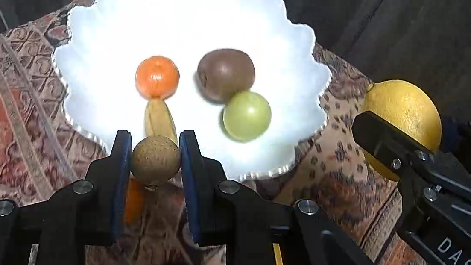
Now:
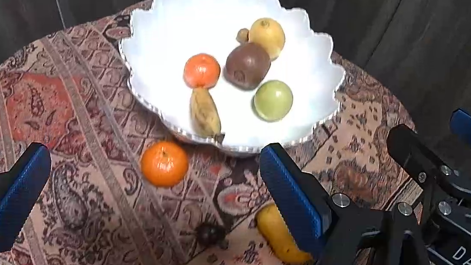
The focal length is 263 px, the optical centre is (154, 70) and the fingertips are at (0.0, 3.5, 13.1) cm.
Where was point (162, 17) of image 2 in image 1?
[108, 12]
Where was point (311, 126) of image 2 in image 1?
[293, 143]
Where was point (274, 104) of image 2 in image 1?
[247, 121]
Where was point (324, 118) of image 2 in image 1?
[309, 133]
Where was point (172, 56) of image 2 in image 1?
[122, 59]
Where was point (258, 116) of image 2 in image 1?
[229, 136]
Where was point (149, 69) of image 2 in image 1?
[92, 80]
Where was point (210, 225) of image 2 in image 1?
out of view
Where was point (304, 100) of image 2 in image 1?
[282, 111]
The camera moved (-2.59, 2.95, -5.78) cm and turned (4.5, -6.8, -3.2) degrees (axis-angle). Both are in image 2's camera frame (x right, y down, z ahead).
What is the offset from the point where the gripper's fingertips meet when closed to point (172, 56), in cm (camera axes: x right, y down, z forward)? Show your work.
Match in image 1: (122, 59)
Lens distortion: small
With the camera's turn undone = (122, 59) rotated by (-4.5, 6.8, 3.2) degrees = (153, 79)
Shift in y = 79 - 56 = 23 px
Pixels from centre = 79 - 70 = 9 px
Depth = (focal length * move down - pixels from centre * move ahead) / shift = (263 * 2.95 - 9 * (-5.78)) / 23 = (775.85 - (-52.02)) / 23 = 827.87 / 23 = 36.0 cm
Right of the camera = (x - centre x) * depth / focal length = (172 - 154) * 36.0 / 263 = 2.5 cm
Down from the camera = (y - centre y) * depth / focal length = (56 - 70) * 36.0 / 263 = -1.9 cm
From the fingertips = (right, down, depth) - fingertips = (2.5, -1.9, 36.0) - (0.0, 3.5, 13.1) = (2.5, -5.4, 22.9) cm
Between the fingers? no
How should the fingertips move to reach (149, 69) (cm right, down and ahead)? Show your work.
Match in image 1: (92, 80)
Lens distortion: small
With the camera's turn undone = (92, 80) rotated by (-4.5, 6.8, 3.2) degrees = (123, 98)
Shift in y = 98 - 69 = 29 px
Pixels from centre = 98 - 70 = 28 px
Depth = (focal length * move down - pixels from centre * move ahead) / shift = (263 * 2.95 - 28 * (-5.78)) / 29 = (775.85 - (-161.84)) / 29 = 937.69 / 29 = 32.3 cm
Right of the camera = (x - centre x) * depth / focal length = (149 - 154) * 32.3 / 263 = -0.6 cm
Down from the camera = (y - centre y) * depth / focal length = (69 - 70) * 32.3 / 263 = -0.1 cm
From the fingertips = (right, down, depth) - fingertips = (-0.6, -0.1, 32.3) - (0.0, 3.5, 13.1) = (-0.6, -3.6, 19.2) cm
Between the fingers? no
